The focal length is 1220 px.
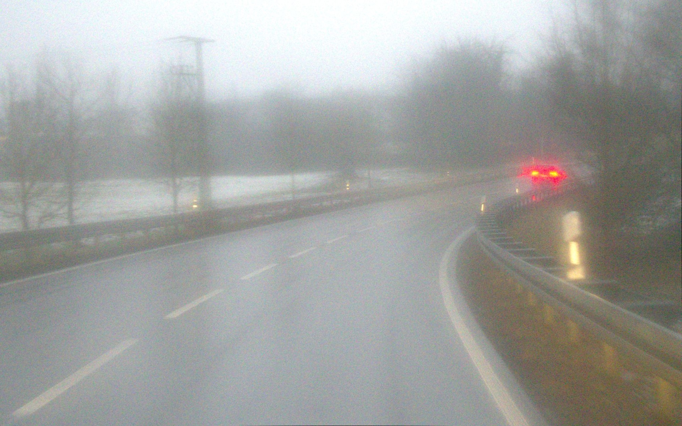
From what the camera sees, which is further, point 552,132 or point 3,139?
point 3,139

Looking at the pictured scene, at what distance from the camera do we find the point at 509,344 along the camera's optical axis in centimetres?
1247

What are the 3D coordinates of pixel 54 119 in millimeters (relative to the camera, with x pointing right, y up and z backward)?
(-8418, 2628, -36077)

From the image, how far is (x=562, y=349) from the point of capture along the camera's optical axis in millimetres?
12353

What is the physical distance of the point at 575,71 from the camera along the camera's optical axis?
3464 cm

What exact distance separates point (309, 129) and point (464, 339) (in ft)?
169

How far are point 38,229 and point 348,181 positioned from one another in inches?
983

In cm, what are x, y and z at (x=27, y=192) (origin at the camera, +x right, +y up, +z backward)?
(-920, 49, -3600)

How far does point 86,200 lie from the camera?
3605 cm

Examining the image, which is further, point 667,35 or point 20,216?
point 20,216

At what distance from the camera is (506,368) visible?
10572 mm

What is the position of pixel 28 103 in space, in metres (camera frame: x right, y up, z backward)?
(-8.93, 3.02, -35.10)

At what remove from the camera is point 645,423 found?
8.43 m

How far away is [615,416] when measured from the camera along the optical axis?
8766 mm

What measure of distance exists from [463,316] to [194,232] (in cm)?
2093

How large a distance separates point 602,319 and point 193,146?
40.1 meters

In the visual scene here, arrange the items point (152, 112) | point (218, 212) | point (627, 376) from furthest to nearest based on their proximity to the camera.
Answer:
point (152, 112) > point (218, 212) > point (627, 376)

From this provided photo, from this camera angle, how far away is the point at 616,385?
1006 cm

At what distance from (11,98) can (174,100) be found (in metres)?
14.0

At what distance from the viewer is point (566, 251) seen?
393 inches

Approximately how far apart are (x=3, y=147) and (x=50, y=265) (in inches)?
528

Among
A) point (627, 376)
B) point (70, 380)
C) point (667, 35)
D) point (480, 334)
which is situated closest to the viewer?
point (70, 380)

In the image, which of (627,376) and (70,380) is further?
(627,376)
